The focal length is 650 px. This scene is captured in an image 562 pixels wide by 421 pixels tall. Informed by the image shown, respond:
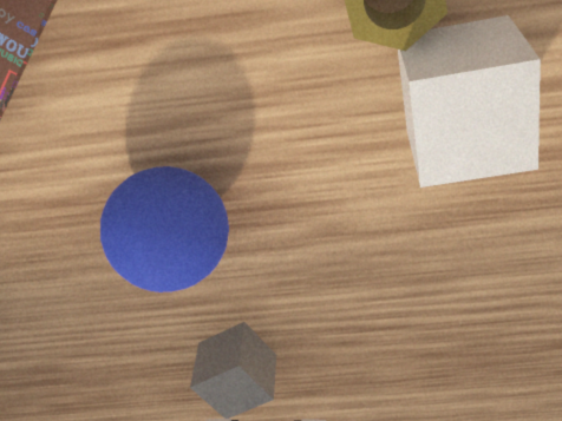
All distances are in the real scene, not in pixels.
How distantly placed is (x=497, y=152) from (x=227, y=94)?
3.27 inches

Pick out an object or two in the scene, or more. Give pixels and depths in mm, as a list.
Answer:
- nut (410, 17): 176 mm
- cube (471, 102): 165 mm
- ball (164, 229): 189 mm
- block (234, 370): 242 mm

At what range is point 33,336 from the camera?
0.268 meters

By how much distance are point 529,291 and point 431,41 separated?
115 mm

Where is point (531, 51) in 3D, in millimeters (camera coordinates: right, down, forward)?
(64, -40, 162)

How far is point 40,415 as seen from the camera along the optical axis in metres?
0.298

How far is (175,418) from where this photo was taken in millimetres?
296

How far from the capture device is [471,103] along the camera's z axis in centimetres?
16.5

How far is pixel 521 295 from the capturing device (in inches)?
9.66

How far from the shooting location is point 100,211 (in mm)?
230

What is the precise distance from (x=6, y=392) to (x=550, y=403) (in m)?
0.240

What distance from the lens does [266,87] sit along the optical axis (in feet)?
0.657

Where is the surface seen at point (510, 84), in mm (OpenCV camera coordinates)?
(58, -32, 161)

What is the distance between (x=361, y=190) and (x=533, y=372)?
0.121 meters

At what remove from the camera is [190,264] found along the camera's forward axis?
0.194 meters
